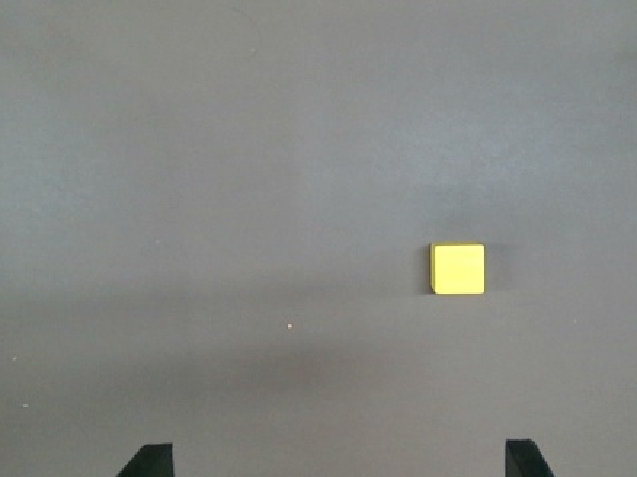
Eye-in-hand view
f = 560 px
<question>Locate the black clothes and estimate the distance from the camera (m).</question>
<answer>I don't see any black clothes in this image.</answer>
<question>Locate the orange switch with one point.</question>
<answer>I can't see the orange switch here.</answer>
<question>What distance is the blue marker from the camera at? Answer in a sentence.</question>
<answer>I can't see the blue marker here.</answer>
